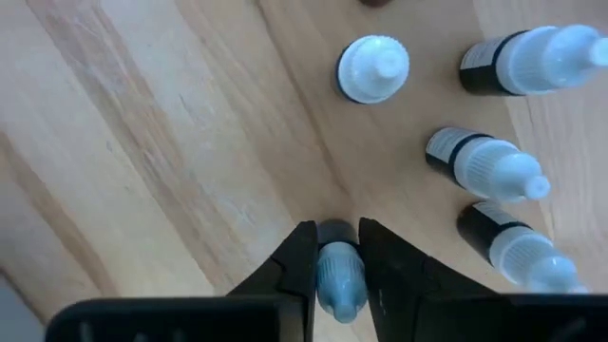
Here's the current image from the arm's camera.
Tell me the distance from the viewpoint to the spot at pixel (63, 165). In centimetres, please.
~12.1 centimetres.
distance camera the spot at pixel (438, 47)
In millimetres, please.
~109 millimetres.
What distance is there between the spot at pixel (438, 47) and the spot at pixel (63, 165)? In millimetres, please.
~151 millimetres.
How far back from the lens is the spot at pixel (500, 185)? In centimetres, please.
~8.1 centimetres.
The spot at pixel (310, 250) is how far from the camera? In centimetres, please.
~8.0 centimetres.
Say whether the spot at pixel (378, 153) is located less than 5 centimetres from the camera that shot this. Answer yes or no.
No.
